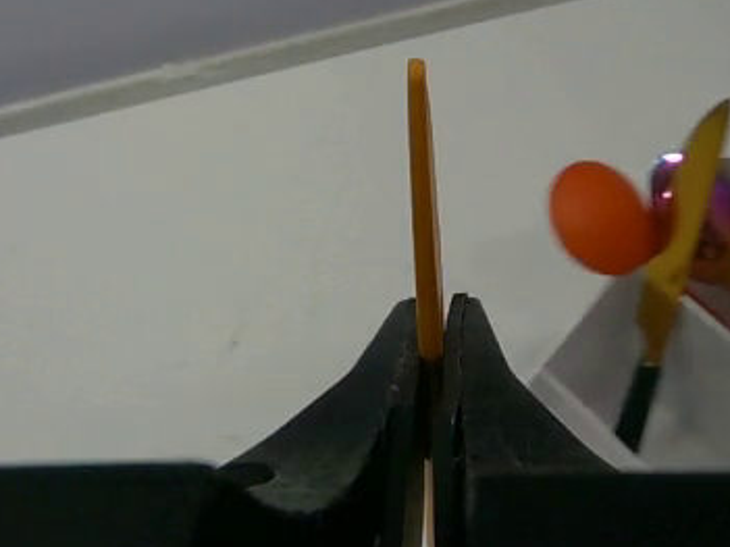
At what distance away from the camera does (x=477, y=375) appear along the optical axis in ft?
0.343

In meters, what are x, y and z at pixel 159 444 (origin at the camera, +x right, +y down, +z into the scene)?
(-0.101, 0.084, 0.432)

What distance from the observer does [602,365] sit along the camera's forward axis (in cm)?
32.4

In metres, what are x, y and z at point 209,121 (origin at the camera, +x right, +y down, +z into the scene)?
(-0.098, -0.098, 0.536)

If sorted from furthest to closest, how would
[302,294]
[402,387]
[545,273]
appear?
[302,294] → [545,273] → [402,387]

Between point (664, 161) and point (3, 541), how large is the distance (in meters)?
0.281

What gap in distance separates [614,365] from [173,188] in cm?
29.9

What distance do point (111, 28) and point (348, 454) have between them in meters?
0.527

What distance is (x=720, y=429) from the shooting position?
315 millimetres

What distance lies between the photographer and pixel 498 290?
16.80 inches

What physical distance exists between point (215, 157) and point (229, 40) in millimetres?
100

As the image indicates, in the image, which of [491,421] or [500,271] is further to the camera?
[500,271]

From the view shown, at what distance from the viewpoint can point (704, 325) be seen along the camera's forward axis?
0.279m

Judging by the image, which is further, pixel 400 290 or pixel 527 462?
pixel 400 290

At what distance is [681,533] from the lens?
0.103ft

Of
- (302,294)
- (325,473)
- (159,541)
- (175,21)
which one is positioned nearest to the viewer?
(159,541)

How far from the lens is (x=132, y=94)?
1.872ft

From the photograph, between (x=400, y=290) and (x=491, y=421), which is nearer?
(x=491, y=421)

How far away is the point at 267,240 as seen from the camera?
478 millimetres

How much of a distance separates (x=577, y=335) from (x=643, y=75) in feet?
0.775

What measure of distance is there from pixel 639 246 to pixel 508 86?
24.2 cm

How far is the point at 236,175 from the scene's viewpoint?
0.507 metres

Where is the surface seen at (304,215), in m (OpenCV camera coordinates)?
(-0.034, -0.034, 0.480)
